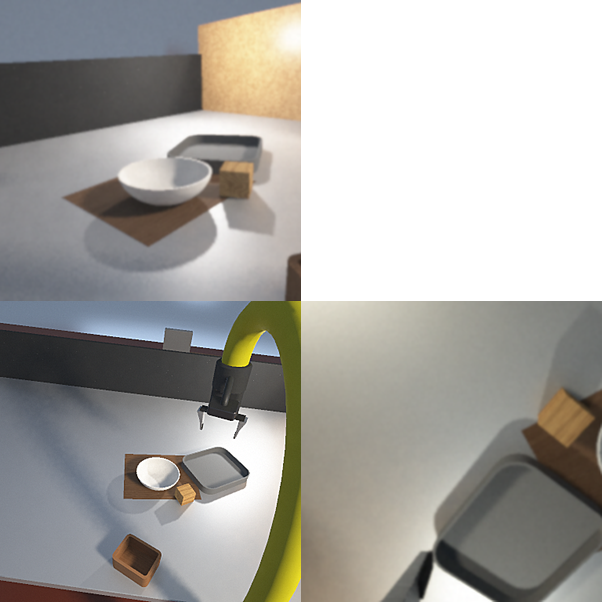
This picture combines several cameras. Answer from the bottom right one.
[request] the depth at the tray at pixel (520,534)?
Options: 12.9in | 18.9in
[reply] 18.9in
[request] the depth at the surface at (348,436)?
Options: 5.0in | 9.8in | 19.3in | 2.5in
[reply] 19.3in
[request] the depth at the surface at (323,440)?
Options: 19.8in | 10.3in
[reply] 19.8in
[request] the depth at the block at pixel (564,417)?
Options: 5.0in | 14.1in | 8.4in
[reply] 14.1in
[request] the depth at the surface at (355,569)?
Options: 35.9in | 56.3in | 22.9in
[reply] 22.9in
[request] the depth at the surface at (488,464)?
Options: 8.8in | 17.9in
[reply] 17.9in
